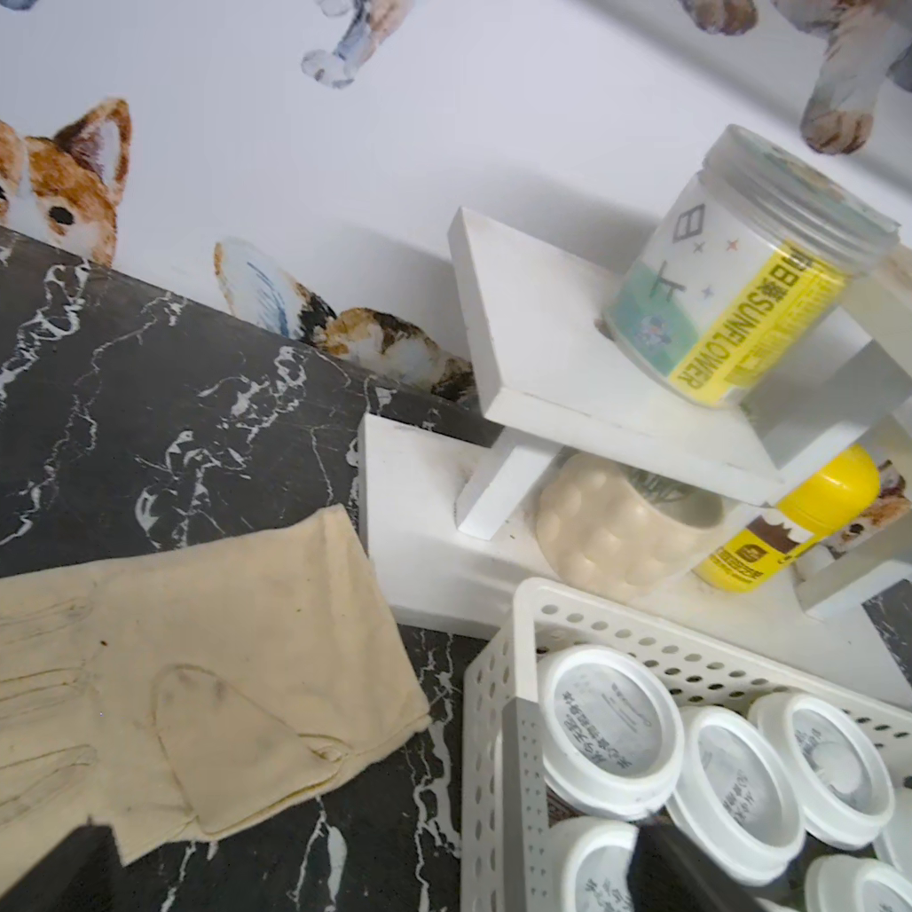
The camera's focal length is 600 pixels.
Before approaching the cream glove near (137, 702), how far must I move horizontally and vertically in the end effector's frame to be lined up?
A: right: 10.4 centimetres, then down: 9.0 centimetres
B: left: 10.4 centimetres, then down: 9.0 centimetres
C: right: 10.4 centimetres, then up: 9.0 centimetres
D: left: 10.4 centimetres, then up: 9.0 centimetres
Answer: B
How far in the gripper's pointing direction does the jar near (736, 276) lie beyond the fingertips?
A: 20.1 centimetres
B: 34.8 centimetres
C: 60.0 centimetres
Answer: A
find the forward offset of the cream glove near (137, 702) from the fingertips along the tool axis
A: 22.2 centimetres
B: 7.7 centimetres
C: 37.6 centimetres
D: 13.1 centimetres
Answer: D
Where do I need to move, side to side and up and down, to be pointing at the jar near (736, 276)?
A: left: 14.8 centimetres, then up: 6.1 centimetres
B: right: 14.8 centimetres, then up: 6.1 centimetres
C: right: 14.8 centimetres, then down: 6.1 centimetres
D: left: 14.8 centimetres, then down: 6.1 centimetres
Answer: B
